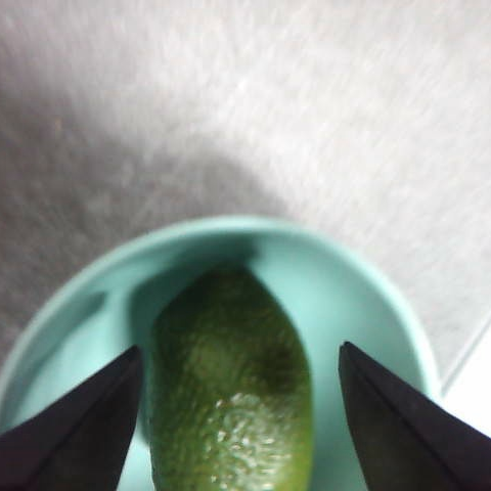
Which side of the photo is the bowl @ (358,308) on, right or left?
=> Right
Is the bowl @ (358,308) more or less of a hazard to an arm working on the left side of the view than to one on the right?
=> Less
